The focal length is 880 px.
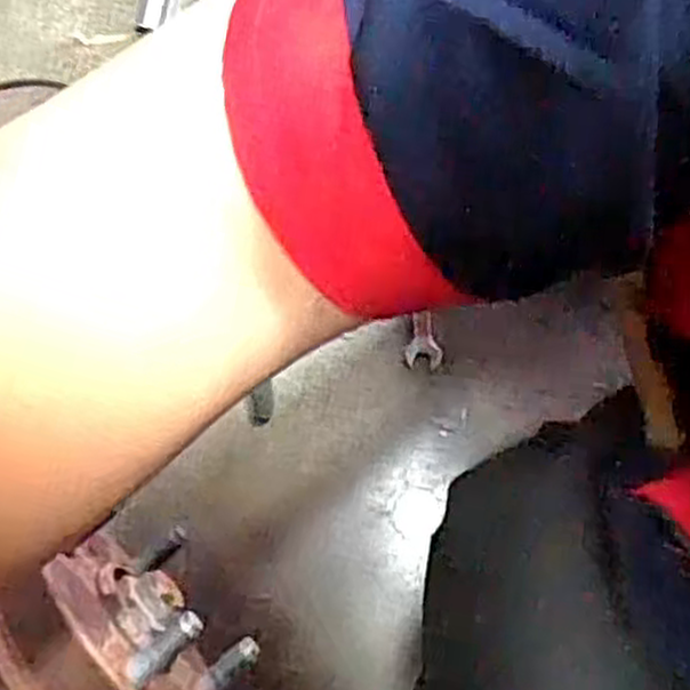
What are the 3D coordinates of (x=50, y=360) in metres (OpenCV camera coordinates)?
(-0.064, 0.003, 0.199)

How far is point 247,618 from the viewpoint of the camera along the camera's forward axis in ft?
2.538

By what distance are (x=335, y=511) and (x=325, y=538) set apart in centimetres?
2.4

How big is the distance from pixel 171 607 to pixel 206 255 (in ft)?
0.870

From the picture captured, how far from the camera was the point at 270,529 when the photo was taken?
0.775 meters

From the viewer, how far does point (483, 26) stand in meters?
0.155

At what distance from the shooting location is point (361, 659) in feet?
2.556

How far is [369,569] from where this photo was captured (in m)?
0.777

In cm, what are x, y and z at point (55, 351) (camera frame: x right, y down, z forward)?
(-6.3, 0.1, 19.9)

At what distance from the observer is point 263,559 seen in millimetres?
777

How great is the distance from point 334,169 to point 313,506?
2.015 feet

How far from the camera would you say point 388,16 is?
0.539ft

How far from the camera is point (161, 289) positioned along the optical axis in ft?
0.681

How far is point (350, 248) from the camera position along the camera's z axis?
0.192m

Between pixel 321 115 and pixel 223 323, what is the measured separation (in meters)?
0.060

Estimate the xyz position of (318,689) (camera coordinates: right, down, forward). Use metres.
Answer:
(-0.020, 0.275, 0.776)
